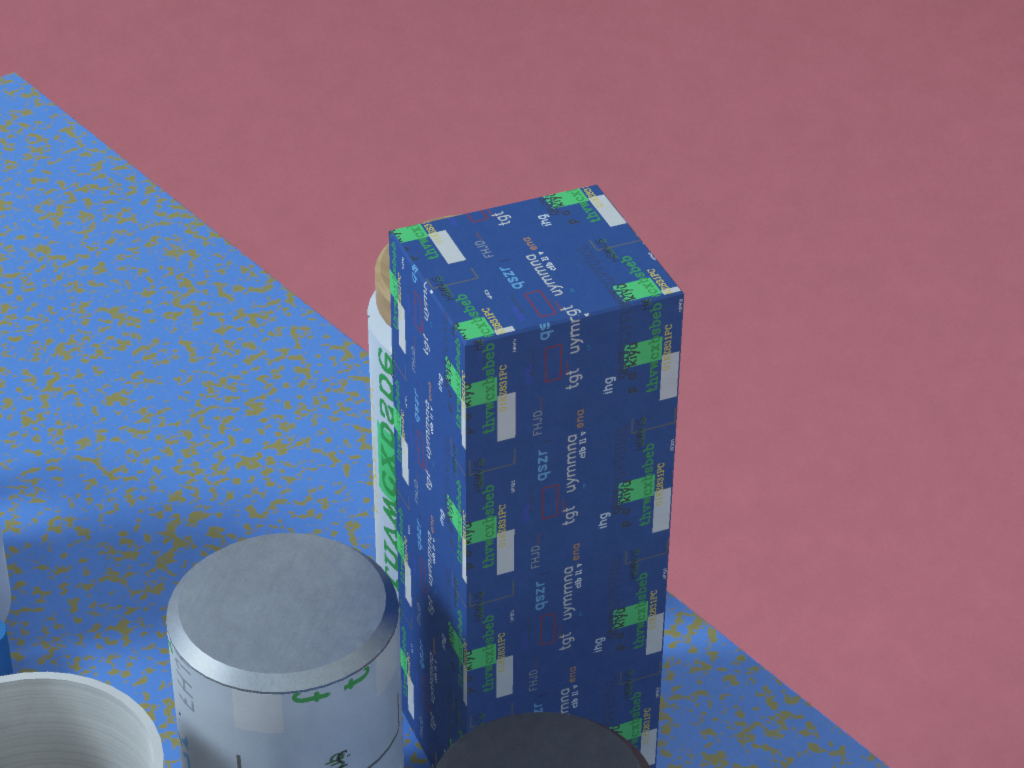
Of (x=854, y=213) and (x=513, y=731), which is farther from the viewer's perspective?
(x=854, y=213)

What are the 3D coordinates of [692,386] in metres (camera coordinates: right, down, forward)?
(0.178, 0.002, 2.493)

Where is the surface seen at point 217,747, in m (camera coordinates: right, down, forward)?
(-0.093, 0.115, 0.799)

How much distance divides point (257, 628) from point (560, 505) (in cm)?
10.3

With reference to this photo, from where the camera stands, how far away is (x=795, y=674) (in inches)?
85.51

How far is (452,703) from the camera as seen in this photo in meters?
0.849

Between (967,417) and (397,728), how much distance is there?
1703mm

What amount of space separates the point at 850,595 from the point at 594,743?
1543 millimetres

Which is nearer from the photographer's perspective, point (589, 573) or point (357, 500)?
point (589, 573)

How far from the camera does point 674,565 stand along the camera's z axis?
2.282 meters

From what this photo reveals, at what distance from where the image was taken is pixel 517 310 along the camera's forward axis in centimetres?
75.5

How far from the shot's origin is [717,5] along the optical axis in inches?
122.11

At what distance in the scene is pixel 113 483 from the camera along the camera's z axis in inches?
40.13

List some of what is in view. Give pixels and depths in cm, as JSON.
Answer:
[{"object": "box", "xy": [532, 466], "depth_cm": 78.1}]

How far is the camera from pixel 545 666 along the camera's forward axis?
83.6 centimetres

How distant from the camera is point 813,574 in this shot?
227.4cm

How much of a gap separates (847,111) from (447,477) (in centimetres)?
218.1

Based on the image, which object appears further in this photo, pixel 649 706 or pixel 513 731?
pixel 649 706
